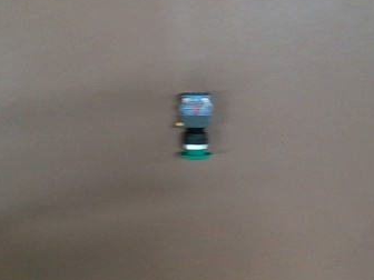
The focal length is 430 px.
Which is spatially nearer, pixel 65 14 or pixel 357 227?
pixel 65 14

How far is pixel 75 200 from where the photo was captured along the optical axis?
0.559 m

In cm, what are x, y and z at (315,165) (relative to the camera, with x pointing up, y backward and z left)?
(-3.2, -53.3, -16.2)

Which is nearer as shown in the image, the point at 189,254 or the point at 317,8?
the point at 317,8

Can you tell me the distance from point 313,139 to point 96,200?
28.5 centimetres

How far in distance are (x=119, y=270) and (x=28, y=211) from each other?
0.467ft

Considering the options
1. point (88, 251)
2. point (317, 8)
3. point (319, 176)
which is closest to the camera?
point (317, 8)

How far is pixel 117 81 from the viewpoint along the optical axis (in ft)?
1.717

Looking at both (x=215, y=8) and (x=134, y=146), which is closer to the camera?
(x=215, y=8)

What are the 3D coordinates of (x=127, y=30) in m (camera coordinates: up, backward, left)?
(0.126, -0.510, 0.068)

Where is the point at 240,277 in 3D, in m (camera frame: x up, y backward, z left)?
(-0.186, -0.572, -0.073)

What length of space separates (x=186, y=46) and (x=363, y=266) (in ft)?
1.217

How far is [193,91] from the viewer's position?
0.520 meters

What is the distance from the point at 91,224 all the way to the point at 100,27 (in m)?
0.249

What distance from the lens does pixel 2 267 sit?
1.917ft

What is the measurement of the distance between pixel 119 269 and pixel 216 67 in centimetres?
29.6

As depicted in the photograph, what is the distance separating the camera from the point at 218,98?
521 mm

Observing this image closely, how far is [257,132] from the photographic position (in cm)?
52.8

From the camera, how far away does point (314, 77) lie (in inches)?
20.07

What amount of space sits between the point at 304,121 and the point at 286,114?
0.024 metres

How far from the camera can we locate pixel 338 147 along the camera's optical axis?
526 mm

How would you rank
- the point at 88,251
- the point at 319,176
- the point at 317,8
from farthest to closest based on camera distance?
the point at 88,251 → the point at 319,176 → the point at 317,8

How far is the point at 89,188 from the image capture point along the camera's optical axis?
554mm
